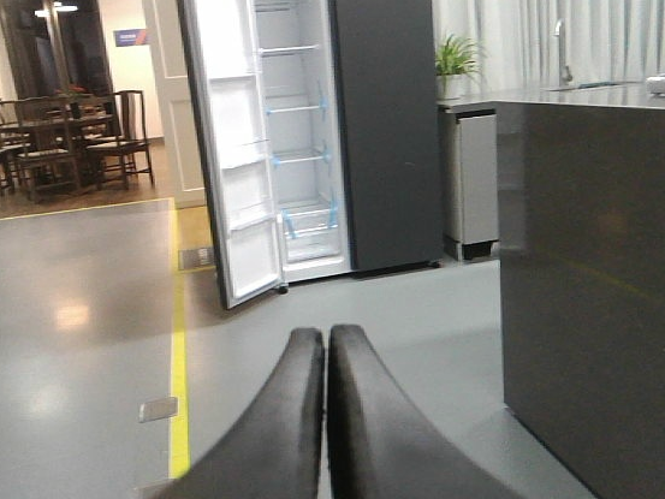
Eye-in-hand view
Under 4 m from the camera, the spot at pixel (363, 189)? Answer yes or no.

Yes

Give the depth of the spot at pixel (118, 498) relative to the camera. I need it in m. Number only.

1.52

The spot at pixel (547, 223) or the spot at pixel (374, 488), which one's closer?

spot at pixel (374, 488)

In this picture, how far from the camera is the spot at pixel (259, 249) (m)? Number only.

2.64

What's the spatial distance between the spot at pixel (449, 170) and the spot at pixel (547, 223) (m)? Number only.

1.60

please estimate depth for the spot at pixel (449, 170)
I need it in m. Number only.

2.95

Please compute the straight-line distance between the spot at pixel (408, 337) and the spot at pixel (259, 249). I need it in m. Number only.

0.80

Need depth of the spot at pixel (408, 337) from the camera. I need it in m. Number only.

2.24

